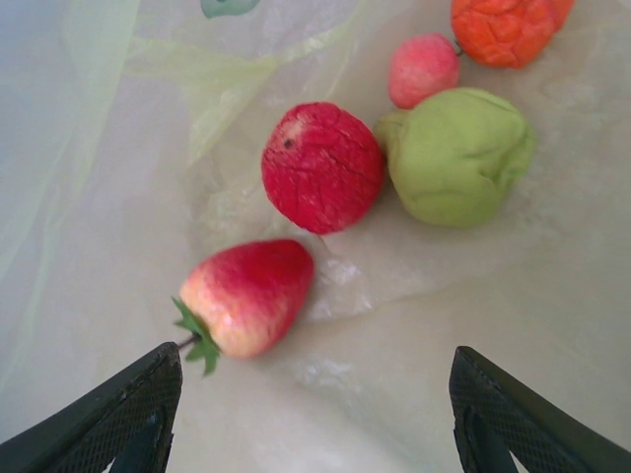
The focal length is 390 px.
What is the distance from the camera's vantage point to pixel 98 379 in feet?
0.883

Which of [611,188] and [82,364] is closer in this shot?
[611,188]

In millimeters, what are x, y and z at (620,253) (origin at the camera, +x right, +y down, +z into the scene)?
(145, 9, 181)

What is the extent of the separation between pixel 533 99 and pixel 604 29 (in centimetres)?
5.5

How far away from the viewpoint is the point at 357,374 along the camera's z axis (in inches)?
8.16

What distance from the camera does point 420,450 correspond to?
0.185 metres

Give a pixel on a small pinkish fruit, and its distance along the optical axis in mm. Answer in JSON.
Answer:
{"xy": [421, 70], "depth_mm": 212}

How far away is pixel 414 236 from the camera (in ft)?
0.725

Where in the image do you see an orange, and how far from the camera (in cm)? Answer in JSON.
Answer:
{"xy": [508, 28], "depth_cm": 20.0}

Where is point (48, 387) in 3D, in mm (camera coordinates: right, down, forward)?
(-195, 113, 284)

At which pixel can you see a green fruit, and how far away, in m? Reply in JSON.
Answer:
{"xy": [458, 156], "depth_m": 0.165}

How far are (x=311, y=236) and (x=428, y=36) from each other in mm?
132

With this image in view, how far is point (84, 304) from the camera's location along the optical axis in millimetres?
298

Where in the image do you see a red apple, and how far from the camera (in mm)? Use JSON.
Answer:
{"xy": [322, 166], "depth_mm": 186}

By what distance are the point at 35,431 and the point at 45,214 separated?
0.360 metres

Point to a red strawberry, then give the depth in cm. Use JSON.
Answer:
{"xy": [247, 296], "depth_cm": 18.9}

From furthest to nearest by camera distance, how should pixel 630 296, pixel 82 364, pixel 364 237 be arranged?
pixel 82 364
pixel 364 237
pixel 630 296

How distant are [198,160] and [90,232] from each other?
0.374 feet

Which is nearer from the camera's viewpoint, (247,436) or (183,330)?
(247,436)

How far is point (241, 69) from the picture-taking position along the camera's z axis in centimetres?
32.0

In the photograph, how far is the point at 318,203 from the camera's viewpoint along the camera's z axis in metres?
0.194

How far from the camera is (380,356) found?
206mm
